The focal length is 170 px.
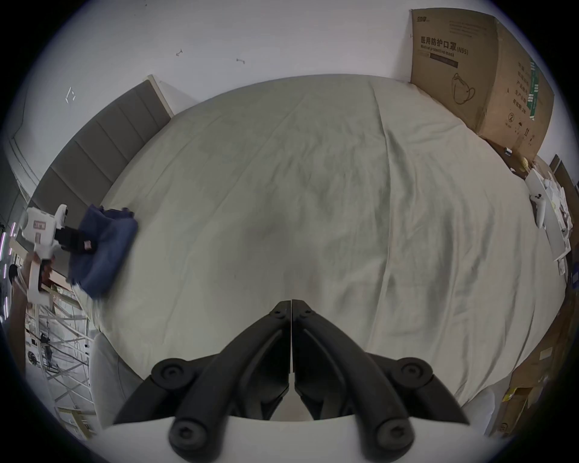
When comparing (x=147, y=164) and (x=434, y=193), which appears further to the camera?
(x=147, y=164)

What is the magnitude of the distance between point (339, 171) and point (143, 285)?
1.122 feet

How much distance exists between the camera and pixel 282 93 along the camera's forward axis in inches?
18.79

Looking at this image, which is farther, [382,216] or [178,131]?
[178,131]

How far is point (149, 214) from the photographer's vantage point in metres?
0.272

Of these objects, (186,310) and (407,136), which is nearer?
(186,310)

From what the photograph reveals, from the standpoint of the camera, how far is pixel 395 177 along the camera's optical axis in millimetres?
204

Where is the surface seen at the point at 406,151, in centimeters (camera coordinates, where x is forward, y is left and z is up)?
(22.9, -20.0, 13.9)

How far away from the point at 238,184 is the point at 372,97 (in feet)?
1.586

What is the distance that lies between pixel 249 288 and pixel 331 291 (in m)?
0.084

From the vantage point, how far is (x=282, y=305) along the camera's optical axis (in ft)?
0.327

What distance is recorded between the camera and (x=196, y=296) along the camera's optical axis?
175mm

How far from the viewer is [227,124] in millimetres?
401

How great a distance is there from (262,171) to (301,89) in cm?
47.7

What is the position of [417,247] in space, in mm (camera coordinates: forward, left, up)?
(155, -142, -18)

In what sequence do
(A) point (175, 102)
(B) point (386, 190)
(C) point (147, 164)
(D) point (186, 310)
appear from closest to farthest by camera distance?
(D) point (186, 310) → (B) point (386, 190) → (C) point (147, 164) → (A) point (175, 102)

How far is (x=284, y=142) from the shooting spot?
28.9 centimetres

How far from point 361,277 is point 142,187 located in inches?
20.88

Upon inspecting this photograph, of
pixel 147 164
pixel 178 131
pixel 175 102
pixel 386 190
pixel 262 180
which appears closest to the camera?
pixel 386 190

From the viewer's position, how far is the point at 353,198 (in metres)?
0.200

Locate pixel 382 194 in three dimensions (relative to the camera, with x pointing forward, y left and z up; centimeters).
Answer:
(19.5, -11.9, 4.8)

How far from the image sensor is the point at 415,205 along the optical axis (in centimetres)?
17.8

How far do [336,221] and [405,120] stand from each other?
34.8 centimetres
